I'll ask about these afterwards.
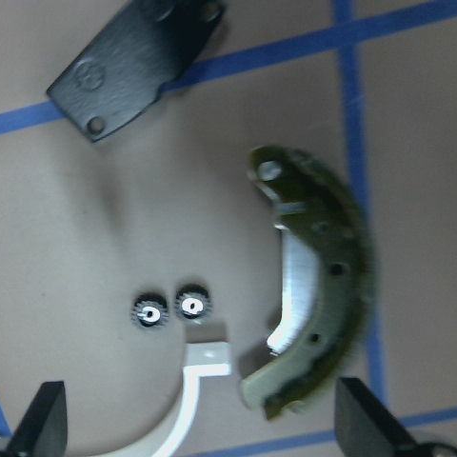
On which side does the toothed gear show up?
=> left
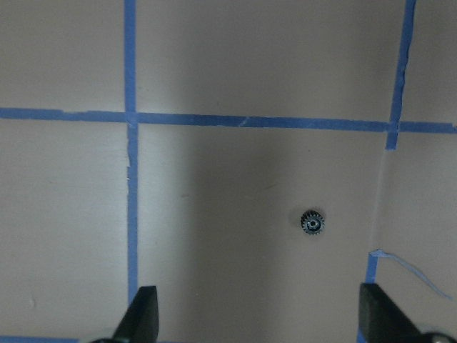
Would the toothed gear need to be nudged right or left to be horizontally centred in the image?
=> left
